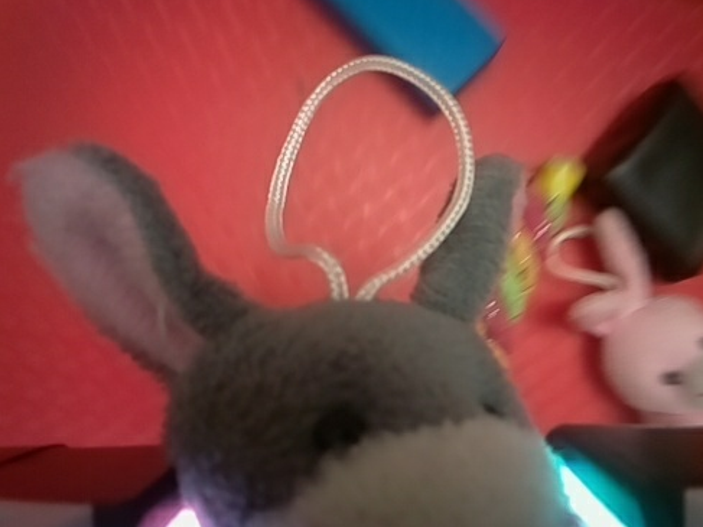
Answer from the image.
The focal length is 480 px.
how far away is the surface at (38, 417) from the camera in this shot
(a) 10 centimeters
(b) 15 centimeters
(b) 15 centimeters
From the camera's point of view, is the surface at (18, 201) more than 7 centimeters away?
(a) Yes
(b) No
(a) Yes
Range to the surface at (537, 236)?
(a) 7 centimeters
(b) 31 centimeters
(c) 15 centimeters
(c) 15 centimeters
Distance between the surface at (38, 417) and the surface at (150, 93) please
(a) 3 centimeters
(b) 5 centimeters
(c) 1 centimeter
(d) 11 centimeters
(d) 11 centimeters
